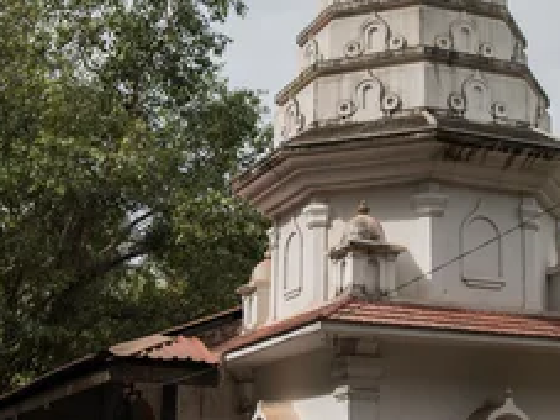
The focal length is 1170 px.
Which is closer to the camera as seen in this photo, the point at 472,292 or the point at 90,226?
the point at 472,292

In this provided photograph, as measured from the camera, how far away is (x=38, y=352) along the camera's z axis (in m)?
25.3

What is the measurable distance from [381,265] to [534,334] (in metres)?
1.91

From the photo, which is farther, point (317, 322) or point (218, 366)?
point (218, 366)

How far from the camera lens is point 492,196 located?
14.4 meters

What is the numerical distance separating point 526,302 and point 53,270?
43.6 ft

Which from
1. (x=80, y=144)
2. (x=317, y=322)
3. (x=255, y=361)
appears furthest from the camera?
(x=80, y=144)

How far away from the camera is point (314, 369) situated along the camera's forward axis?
45.2 feet

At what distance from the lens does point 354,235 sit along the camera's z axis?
44.3ft

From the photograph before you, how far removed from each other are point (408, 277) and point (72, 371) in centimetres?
550

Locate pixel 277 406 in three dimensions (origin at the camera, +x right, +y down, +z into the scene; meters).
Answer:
(-0.03, 2.39, 14.28)

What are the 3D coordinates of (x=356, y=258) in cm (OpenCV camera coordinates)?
(88, 55, 1337)

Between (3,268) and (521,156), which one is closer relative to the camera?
(521,156)

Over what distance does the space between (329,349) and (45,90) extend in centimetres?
1339

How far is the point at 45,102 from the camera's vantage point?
24.8m

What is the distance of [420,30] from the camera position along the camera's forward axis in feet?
49.0

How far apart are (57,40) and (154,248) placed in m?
5.40

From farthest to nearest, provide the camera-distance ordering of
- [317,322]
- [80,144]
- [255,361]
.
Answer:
[80,144] → [255,361] → [317,322]

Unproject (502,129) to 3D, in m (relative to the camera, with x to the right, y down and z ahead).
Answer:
(2.76, -1.00, 14.42)

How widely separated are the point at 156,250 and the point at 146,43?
4.88 metres

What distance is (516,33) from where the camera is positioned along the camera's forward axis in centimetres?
1575

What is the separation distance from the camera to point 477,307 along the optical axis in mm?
13908

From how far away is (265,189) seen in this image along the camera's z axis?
15.7 meters
